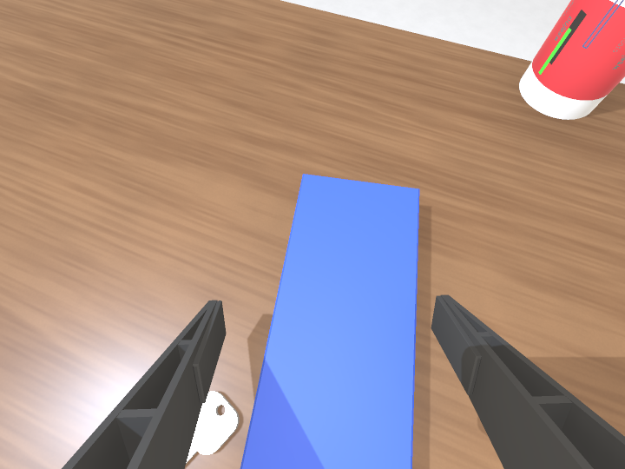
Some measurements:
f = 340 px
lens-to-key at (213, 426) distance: 135 millimeters
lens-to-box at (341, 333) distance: 133 millimeters
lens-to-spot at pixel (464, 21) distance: 1553 millimeters
